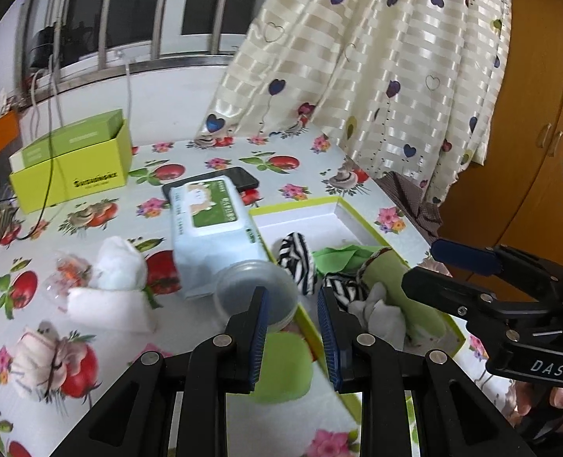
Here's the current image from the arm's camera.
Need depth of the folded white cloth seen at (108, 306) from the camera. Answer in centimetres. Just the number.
17
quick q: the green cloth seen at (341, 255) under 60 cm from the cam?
yes
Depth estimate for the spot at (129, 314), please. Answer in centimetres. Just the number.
18
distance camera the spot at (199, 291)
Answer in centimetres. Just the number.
22
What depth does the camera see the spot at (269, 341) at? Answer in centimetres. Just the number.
16
